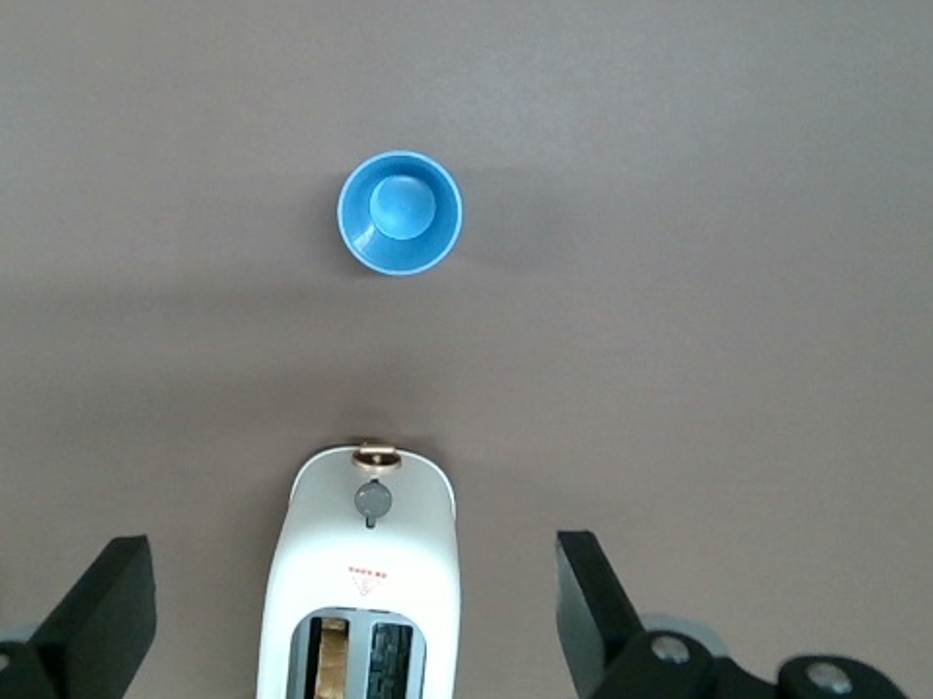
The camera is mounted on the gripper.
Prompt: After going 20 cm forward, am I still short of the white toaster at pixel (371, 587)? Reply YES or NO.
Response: YES

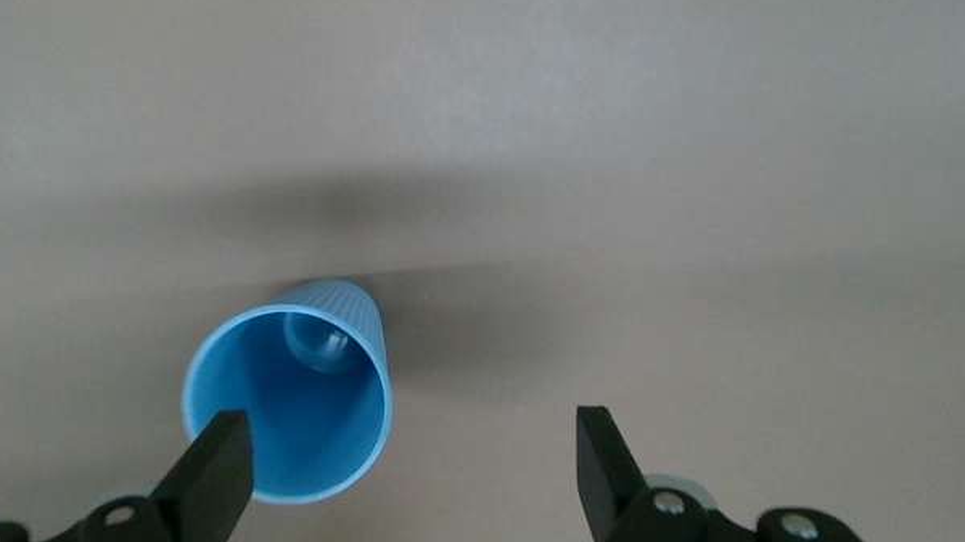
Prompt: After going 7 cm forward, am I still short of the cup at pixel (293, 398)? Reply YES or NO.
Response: YES

